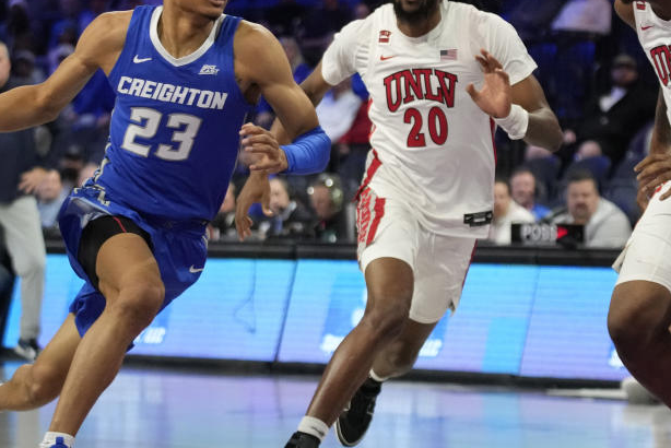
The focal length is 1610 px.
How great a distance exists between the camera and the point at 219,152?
20.1ft

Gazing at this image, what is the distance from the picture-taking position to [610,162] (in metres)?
14.7

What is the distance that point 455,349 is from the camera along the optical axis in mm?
12654

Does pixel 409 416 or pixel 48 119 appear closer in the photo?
pixel 48 119

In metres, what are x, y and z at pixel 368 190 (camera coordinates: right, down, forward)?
(0.14, -0.14, 6.92)

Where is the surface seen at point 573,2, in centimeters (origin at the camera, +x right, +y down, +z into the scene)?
(235, -219, 1590)

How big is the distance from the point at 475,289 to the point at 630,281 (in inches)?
271

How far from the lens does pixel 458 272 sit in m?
7.15

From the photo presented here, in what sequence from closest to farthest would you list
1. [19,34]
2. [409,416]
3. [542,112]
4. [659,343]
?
1. [659,343]
2. [542,112]
3. [409,416]
4. [19,34]

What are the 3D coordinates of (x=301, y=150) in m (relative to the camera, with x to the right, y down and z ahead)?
(-0.13, -0.27, 5.93)

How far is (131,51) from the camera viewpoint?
6.12 metres

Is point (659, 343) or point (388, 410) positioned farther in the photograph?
point (388, 410)

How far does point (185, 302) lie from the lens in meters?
14.2

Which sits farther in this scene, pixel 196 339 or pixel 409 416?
pixel 196 339

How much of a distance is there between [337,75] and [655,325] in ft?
7.30

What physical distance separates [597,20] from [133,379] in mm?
6025

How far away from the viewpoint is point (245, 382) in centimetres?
1244

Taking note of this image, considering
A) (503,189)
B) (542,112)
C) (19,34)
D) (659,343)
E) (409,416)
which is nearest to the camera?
(659,343)

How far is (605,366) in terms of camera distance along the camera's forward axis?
11.8m

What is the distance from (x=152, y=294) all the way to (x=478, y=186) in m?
1.92

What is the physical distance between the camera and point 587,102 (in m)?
15.3

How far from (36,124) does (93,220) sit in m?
0.55

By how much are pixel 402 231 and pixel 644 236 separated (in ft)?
4.05
